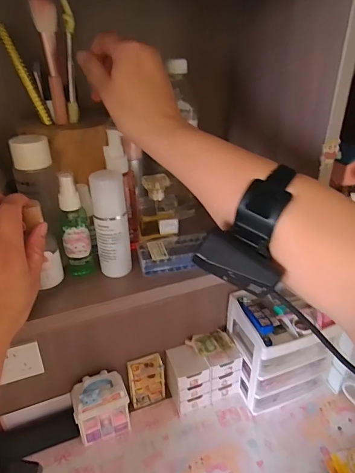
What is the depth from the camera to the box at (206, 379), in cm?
86.5
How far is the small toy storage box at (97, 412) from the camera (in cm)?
78.9
